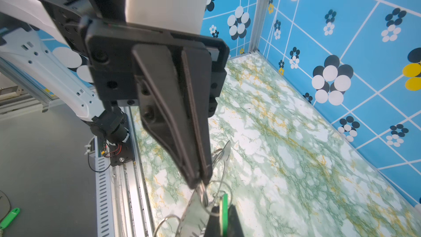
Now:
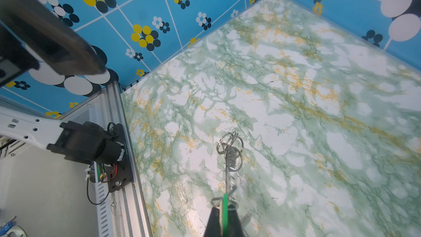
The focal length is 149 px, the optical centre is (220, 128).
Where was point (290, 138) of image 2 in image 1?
[257, 145]
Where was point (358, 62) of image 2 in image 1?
[299, 108]
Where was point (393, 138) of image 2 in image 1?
[311, 154]
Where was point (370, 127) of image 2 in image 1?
[301, 146]
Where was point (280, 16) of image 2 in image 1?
[259, 69]
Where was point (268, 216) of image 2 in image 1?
[238, 191]
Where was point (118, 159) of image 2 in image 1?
[123, 140]
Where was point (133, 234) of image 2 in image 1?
[131, 200]
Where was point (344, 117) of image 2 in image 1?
[288, 138]
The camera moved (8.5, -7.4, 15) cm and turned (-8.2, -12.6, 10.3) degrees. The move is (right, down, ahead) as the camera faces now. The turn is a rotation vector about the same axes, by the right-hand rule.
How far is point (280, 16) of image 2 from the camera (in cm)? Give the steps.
Same point in image 1: (259, 69)
Lens distortion: small, but non-square pixels can throw off triangulation
Depth by eye ≈ 52.0 cm
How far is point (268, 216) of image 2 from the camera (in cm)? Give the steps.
Same point in image 1: (238, 191)
Lens distortion: small, but non-square pixels can throw off triangulation
Depth by eye ≈ 30.5 cm
